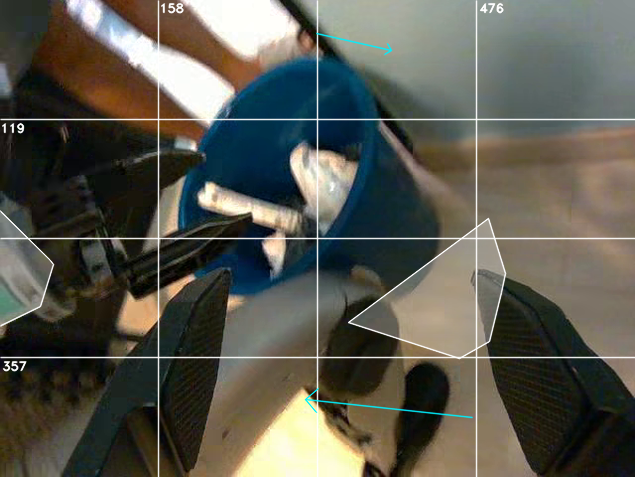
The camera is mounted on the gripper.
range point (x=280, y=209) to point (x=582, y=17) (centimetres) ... 38
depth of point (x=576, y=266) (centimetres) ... 49
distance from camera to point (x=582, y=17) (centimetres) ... 36
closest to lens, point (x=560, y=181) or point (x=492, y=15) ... point (x=492, y=15)
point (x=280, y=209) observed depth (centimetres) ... 54
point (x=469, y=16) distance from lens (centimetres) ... 38
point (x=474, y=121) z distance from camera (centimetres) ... 53
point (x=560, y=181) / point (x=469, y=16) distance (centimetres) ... 28
